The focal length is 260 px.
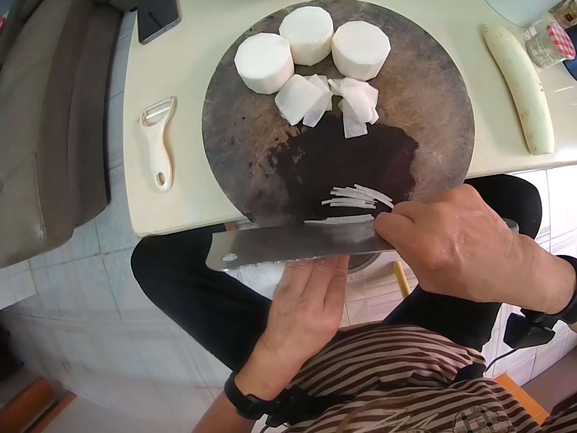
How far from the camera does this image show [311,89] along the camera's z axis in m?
0.238

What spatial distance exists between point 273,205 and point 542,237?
1134 millimetres

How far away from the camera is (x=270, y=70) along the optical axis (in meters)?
0.216

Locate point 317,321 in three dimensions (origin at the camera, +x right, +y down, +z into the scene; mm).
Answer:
(24, 92, 217)

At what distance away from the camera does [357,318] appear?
2.566 feet

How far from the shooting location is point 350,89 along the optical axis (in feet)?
0.775

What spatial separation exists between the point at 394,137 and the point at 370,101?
0.046 metres

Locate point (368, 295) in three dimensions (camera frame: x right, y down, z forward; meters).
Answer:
(0.249, 0.252, 0.772)

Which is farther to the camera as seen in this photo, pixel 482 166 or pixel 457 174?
pixel 482 166

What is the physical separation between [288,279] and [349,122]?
0.550 feet

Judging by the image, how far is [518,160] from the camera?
0.269 meters

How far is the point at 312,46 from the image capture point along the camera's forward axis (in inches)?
8.61

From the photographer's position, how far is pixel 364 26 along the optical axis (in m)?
0.205

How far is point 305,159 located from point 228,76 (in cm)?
13.5

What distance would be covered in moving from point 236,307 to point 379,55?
0.373 m

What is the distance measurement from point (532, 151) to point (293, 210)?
35.1 centimetres

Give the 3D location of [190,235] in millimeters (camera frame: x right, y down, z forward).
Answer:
(-140, 26, 354)

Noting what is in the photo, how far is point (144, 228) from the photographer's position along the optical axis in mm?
328

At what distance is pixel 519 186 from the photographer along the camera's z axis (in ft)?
0.871
